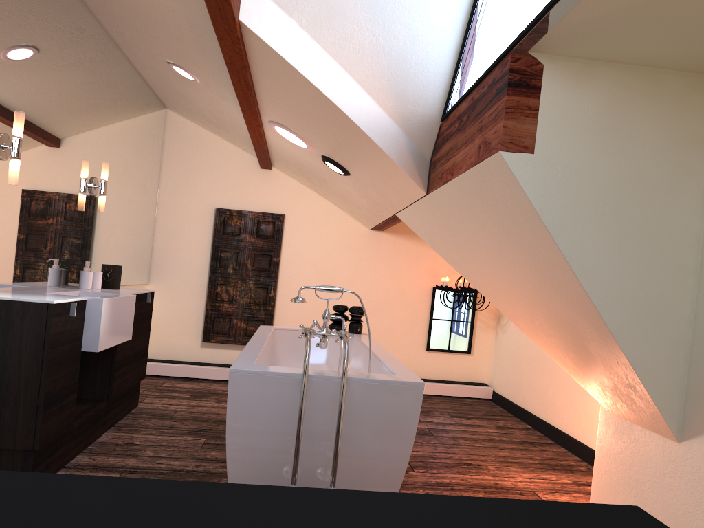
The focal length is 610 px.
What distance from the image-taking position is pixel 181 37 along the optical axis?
3242 mm

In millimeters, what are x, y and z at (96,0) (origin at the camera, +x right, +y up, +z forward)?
(-1425, 1607, 3398)

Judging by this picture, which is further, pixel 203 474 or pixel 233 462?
pixel 203 474

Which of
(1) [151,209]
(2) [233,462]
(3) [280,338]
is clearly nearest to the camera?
(2) [233,462]

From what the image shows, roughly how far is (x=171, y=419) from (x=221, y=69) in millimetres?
2293

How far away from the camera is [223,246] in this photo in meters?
5.76

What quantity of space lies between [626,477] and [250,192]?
426 cm

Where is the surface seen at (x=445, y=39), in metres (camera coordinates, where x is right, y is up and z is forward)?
(0.44, 1.18, 2.89)

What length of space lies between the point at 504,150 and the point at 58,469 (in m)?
2.53

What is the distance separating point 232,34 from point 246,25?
8cm

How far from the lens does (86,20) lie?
362cm

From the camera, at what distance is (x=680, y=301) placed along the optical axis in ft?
7.33

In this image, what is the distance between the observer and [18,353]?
2588 millimetres

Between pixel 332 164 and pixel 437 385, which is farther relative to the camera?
pixel 437 385

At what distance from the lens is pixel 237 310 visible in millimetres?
5782

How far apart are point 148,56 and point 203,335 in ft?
8.54

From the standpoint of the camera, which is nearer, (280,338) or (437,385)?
(280,338)

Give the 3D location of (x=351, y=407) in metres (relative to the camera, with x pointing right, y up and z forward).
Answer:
(0.00, -0.49, 2.52)

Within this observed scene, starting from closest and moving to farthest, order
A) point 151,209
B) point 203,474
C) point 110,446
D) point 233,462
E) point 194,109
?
1. point 233,462
2. point 203,474
3. point 110,446
4. point 194,109
5. point 151,209

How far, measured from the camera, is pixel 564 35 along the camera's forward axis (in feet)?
6.64

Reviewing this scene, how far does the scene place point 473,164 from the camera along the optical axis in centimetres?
250

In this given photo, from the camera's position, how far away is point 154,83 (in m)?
4.89

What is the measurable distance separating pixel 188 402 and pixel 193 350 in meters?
1.21
